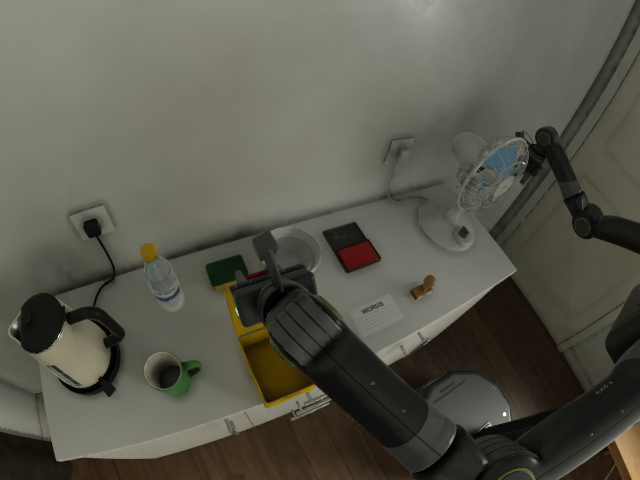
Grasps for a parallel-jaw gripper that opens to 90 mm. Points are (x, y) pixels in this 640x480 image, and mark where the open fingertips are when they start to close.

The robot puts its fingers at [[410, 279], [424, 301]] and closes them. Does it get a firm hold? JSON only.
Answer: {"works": false, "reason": "misses"}

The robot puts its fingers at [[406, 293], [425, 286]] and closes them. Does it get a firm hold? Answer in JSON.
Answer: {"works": false, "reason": "finger_hits_object"}

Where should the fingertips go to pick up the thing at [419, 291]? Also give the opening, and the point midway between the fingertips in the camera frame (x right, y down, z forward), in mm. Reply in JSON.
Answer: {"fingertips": [[415, 284], [436, 286]], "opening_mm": 62, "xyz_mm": [274, 117, 793]}

